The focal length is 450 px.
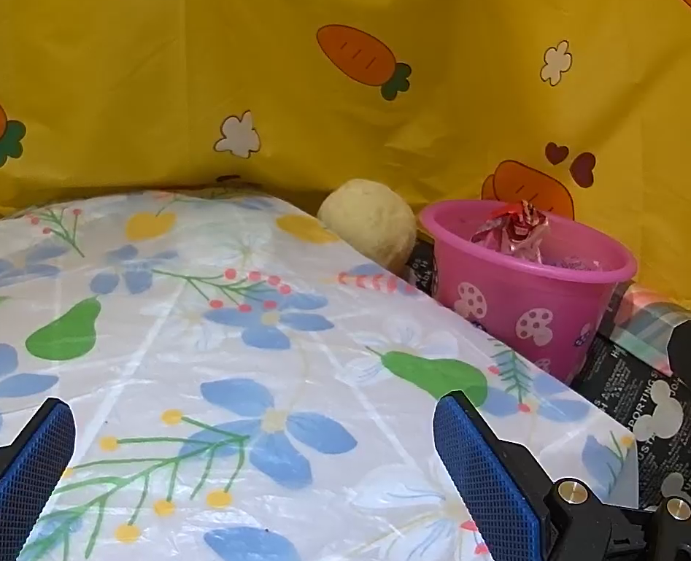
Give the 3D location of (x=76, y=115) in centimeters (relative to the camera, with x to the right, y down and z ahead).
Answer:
(-30.0, -19.4, 41.7)

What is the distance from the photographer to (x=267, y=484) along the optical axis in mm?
219

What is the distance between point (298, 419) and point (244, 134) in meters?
0.369

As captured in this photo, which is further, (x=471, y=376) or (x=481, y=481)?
(x=471, y=376)

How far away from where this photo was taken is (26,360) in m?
0.260

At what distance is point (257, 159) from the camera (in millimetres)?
544

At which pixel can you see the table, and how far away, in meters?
(187, 325), 0.336 meters

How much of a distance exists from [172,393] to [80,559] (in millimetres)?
131

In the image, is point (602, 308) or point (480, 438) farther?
point (602, 308)

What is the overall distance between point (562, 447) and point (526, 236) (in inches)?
7.22

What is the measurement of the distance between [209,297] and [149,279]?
0.224ft

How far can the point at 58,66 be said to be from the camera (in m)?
0.378

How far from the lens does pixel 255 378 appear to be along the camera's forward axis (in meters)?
0.295

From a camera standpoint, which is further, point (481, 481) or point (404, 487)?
point (404, 487)

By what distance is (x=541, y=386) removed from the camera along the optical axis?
0.328m

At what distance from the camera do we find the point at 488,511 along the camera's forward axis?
0.084 meters

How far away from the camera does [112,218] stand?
0.471 metres

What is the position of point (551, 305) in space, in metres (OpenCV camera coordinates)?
(0.179, 0.021, 0.355)
